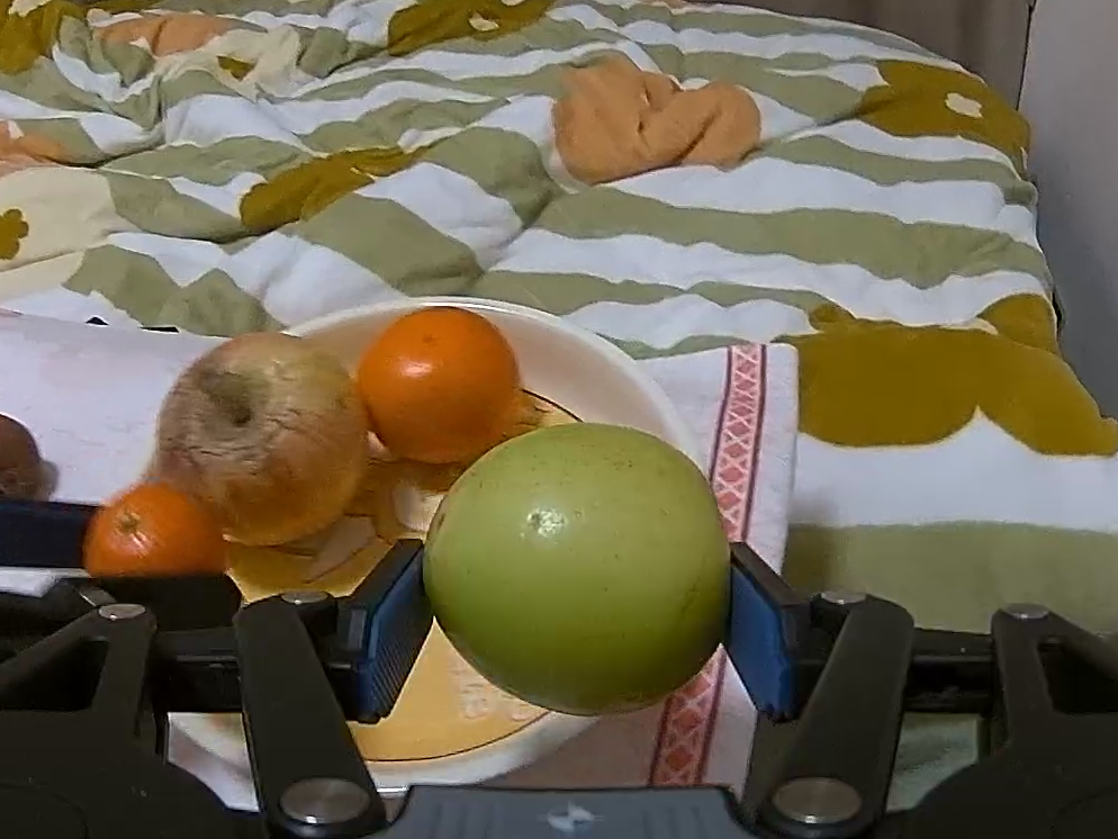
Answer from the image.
What's the straight distance from the small orange fruit near (152, 532) over to the striped quilt near (377, 132)? Roughly is fine.
Answer:
Just about 0.77 m.
Would the small green fruit near (577, 558) go between two walls 0.11 m apart? (yes/no)
Answer:
yes
Distance of the striped quilt from the lens? Roughly is fine.
Answer:
Somewhere near 0.88 m.
